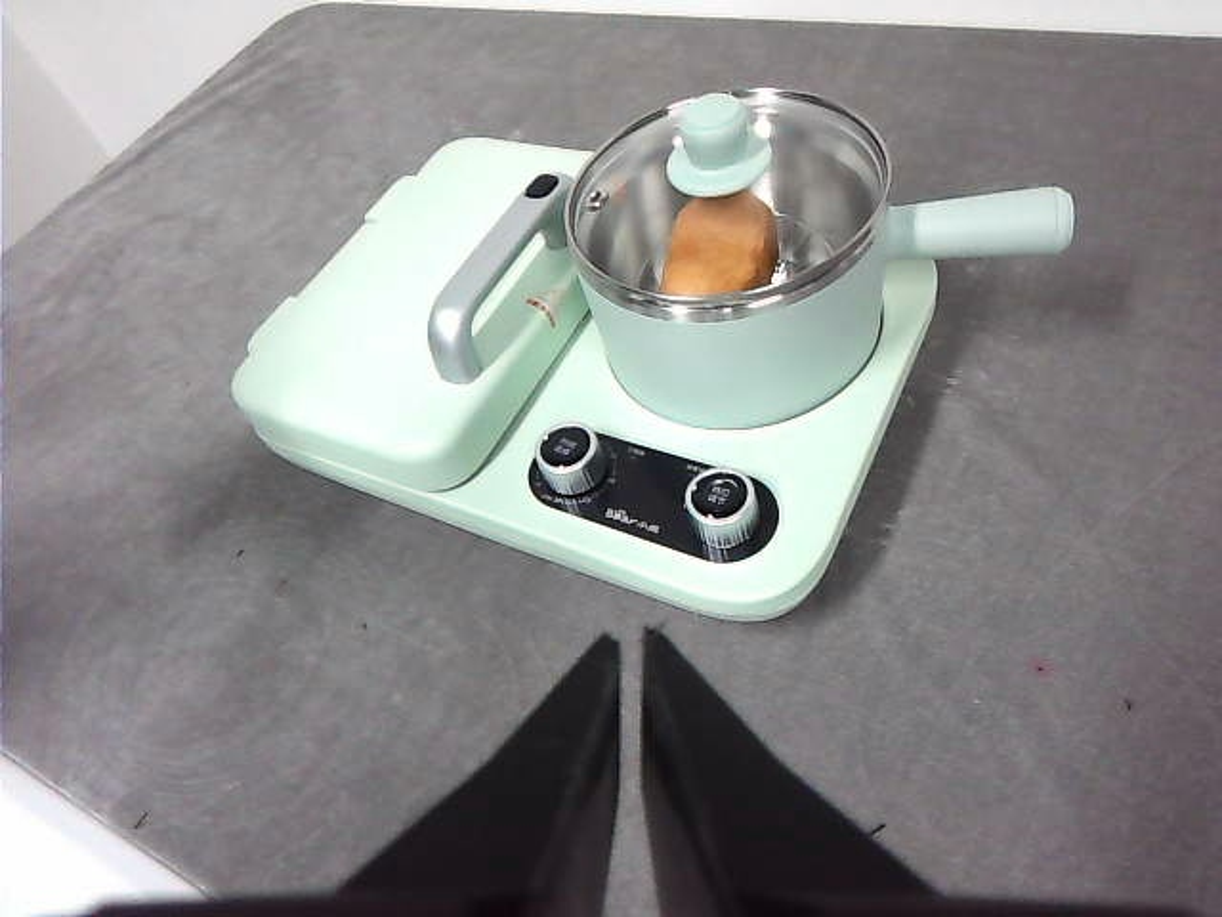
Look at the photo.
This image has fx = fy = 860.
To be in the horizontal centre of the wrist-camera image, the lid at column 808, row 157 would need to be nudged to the left.
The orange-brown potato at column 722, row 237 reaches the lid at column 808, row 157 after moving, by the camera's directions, 46mm right, 46mm up and 25mm forward.
